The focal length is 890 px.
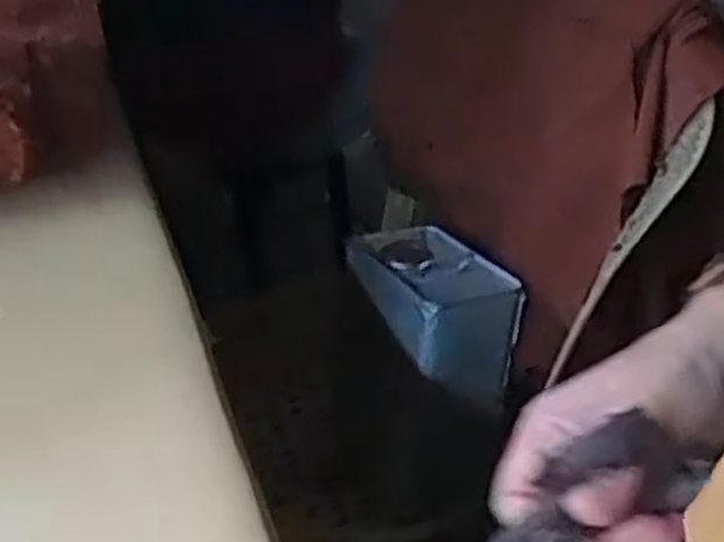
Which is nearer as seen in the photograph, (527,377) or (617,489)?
(617,489)

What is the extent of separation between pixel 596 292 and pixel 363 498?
31.7 centimetres

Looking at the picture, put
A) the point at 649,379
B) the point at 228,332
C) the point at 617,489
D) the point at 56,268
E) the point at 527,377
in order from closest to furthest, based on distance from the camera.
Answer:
the point at 617,489 < the point at 649,379 < the point at 56,268 < the point at 527,377 < the point at 228,332

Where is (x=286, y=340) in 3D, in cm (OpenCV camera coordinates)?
(-9.4, 8.9, 115.0)

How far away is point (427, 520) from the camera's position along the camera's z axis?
2.739 feet

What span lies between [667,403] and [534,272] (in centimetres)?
42.1

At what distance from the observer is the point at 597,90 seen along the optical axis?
2.455ft

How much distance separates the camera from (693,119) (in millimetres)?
655

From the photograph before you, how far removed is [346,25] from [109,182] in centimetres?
75.7

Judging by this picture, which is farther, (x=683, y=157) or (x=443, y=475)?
(x=443, y=475)

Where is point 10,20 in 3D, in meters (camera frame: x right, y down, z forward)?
(-0.220, -0.159, 0.569)

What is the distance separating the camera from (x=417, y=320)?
770mm

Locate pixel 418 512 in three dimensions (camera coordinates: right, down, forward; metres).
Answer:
(0.055, 0.228, 0.843)

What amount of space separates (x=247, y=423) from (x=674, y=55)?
72.8 cm

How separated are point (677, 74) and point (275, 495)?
532 millimetres

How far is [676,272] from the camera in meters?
0.848

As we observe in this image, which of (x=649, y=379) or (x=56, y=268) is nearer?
(x=649, y=379)

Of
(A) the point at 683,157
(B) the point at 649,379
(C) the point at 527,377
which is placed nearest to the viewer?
(B) the point at 649,379

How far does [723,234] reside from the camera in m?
0.844

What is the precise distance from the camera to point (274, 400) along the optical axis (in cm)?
117.2

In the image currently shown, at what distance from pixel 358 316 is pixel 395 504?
1.181 ft

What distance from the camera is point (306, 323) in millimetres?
1152

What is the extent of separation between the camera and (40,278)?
523mm
